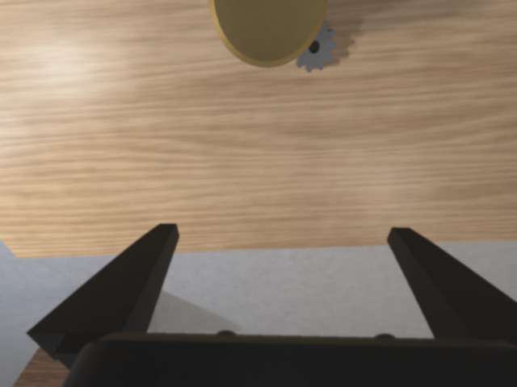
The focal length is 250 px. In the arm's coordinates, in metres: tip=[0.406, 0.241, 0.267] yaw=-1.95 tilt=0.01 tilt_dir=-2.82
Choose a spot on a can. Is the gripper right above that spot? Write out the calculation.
Can: at (267, 28)
Spot straight below the gripper: (270, 101)
Error right in the image ~ -0.007 m
Error up in the image ~ 0.072 m
Image right, in the arm's axes = (cos(yaw), sin(yaw)) = (cos(-1.95), sin(-1.95)) = (-0.370, -0.929)
Image up, in the arm's axes = (-sin(yaw), cos(yaw)) = (0.929, -0.370)
Move = error right * image right + error up * image up = -0.007 * (-0.370, -0.929) + 0.072 * (0.929, -0.370) = (0.069, -0.020) m
Goal = tip + move = (0.406, 0.241) + (0.069, -0.020) = (0.475, 0.221) m
Length of the move = sqrt(0.069**2 + (-0.020)**2) = 0.072 m
Lined up (within 0.02 m)? 0.072 >= 0.02, so no
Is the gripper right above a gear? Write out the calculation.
Gear: at (320, 50)
Spot straight below the gripper: (270, 101)
Error right in the image ~ 0.045 m
Error up in the image ~ 0.051 m
Image right, in the arm's axes = (cos(yaw), sin(yaw)) = (cos(-1.95), sin(-1.95)) = (-0.370, -0.929)
Image up, in the arm's axes = (-sin(yaw), cos(yaw)) = (0.929, -0.370)
Move = error right * image right + error up * image up = 0.045 * (-0.370, -0.929) + 0.051 * (0.929, -0.370) = (0.031, -0.061) m
Goal = tip + move = (0.406, 0.241) + (0.031, -0.061) = (0.437, 0.180) m
Length of the move = sqrt(0.031**2 + (-0.061)**2) = 0.068 m
Lined up (within 0.02 m)? 0.068 >= 0.02, so no
